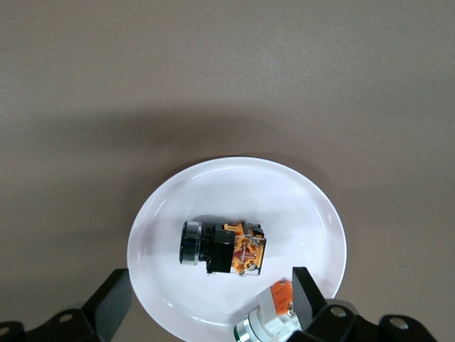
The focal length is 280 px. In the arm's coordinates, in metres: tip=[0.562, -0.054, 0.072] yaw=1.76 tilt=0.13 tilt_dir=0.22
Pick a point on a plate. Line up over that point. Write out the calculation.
Plate: at (200, 306)
Where the gripper would land: (214, 224)
Offset right in the image: about -0.017 m
Offset up in the image: about -0.088 m
Image right, in the arm's axes = (cos(yaw), sin(yaw)) = (cos(1.76), sin(1.76)) = (-0.188, 0.982)
Image up, in the arm's axes = (-sin(yaw), cos(yaw)) = (-0.982, -0.188)
Move = offset right * image right + offset up * image up = -0.017 * (-0.188, 0.982) + (-0.088) * (-0.982, -0.188) = (0.090, 0.000) m
Target = tip + move = (0.562, -0.054) + (0.090, 0.000) = (0.652, -0.054) m
Distance to move = sqrt(0.090^2 + 0.000^2) = 0.090 m
Already lined up (within 0.02 m)? 0.090 >= 0.02, so no
